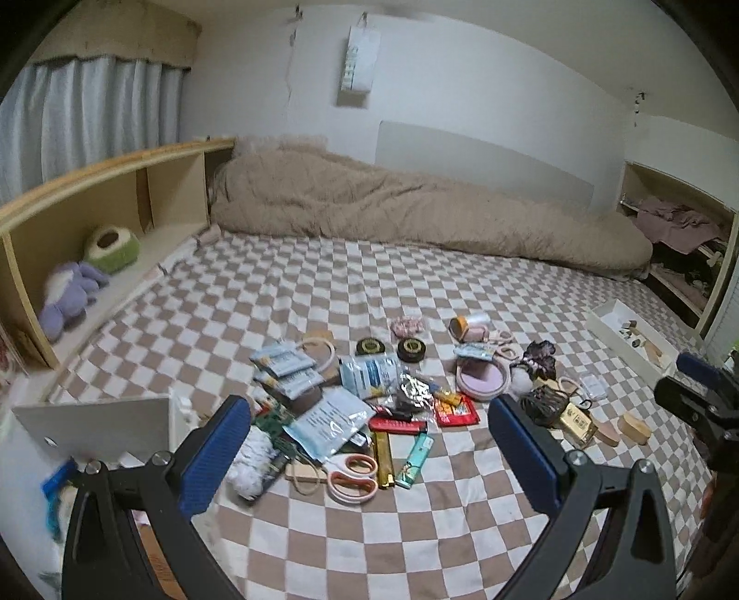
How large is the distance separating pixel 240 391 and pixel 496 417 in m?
0.369

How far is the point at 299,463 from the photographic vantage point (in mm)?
293

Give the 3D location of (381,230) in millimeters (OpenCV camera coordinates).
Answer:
(46, -276, 873)

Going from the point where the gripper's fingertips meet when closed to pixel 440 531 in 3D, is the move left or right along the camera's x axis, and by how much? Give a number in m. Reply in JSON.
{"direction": "right", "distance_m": 0.081}

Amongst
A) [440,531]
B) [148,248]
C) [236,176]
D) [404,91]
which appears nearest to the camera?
[440,531]

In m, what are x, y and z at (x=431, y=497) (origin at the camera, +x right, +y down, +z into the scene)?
(0.076, 0.211, 0.278)

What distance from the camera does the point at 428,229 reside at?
2.911 feet

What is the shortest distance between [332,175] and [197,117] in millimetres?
743

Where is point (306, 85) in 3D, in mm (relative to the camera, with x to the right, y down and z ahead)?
(-238, -919, 830)

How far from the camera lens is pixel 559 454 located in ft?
0.210

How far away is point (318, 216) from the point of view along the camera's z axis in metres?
0.832

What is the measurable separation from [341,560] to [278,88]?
1.359 metres

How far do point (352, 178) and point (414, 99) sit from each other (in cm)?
47.7

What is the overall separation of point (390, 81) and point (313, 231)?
2.344ft

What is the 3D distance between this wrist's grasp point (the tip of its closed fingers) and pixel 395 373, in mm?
298

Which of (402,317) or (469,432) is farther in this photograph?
(402,317)

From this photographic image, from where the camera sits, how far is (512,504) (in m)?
0.260

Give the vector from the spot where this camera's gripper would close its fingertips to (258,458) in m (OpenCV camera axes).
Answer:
(-0.111, 0.110, 0.121)

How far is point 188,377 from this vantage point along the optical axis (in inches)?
14.43

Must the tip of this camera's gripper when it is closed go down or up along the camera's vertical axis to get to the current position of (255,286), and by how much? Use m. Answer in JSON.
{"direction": "up", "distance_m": 0.102}

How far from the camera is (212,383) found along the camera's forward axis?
14.59 inches

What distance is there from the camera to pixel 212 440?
77 mm

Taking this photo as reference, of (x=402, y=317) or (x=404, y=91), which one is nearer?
(x=402, y=317)

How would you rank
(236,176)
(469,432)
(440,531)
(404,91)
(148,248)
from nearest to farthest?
(440,531), (469,432), (148,248), (236,176), (404,91)

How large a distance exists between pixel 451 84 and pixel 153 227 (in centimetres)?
128.5

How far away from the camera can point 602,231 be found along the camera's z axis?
0.886 metres
